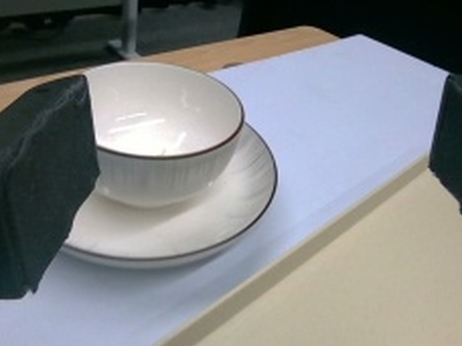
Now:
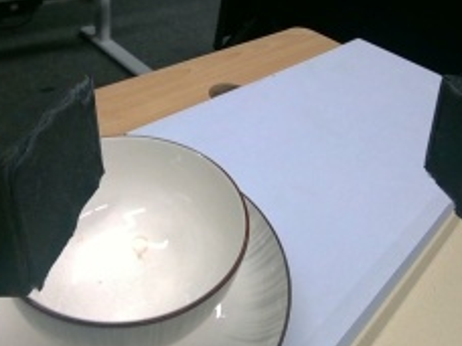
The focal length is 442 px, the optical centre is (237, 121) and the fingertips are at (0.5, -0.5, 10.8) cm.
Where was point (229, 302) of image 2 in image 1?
[228, 193]
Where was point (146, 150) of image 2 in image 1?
[167, 73]
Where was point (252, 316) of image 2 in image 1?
[244, 203]
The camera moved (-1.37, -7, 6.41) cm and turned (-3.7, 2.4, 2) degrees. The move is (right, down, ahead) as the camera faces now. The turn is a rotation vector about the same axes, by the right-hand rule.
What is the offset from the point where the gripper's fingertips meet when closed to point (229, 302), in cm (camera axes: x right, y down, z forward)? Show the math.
In image 1: (228, 193)
Lens distortion: small
Corrected for the turn = (228, 193) rotated by (3.7, -2.4, -2) degrees = (212, 165)
Parallax in y = 165 − 302 = -137 px
Pixels from centre = 165 − 121 = 44 px
Depth = (focal length × move down − pixels from centre × move ahead) ÷ parallax = (442 × (-7) − 44 × 6.41) ÷ (-137) = (-3094 − 282.04) ÷ (-137) = -3376.04 ÷ (-137) = 24.6 cm
Right of the camera = (x − centre x) × depth ÷ focal length = (229 − 237) × 24.6 ÷ 442 = -0.4 cm
Down from the camera = (y − centre y) × depth ÷ focal length = (302 − 121) × 24.6 ÷ 442 = 10.1 cm
From the fingertips = (right, down, depth) − fingertips = (-0.4, 10.1, 24.6) − (0.5, -0.5, 10.8) = (-0.9, 10.6, 13.8) cm
Between the fingers? no
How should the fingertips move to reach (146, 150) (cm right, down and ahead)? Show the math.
In image 1: (167, 73)
Lens distortion: small
Corrected for the turn = (167, 73) rotated by (3.7, -2.4, -2) degrees = (145, 46)
Parallax in y = 46 − 150 = -104 px
Pixels from centre = 46 − 121 = -75 px
Depth = (focal length × move down − pixels from centre × move ahead) ÷ parallax = (442 × (-7) − (-75) × 6.41) ÷ (-104) = (-3094 − (-480.75)) ÷ (-104) = -2613.25 ÷ (-104) = 25.1 cm
Right of the camera = (x − centre x) × depth ÷ focal length = (146 − 237) × 25.1 ÷ 442 = -5.2 cm
Down from the camera = (y − centre y) × depth ÷ focal length = (150 − 121) × 25.1 ÷ 442 = 1.6 cm
From the fingertips = (right, down, depth) − fingertips = (-5.2, 1.6, 25.1) − (0.5, -0.5, 10.8) = (-5.7, 2.1, 14.3) cm
Between the fingers? no
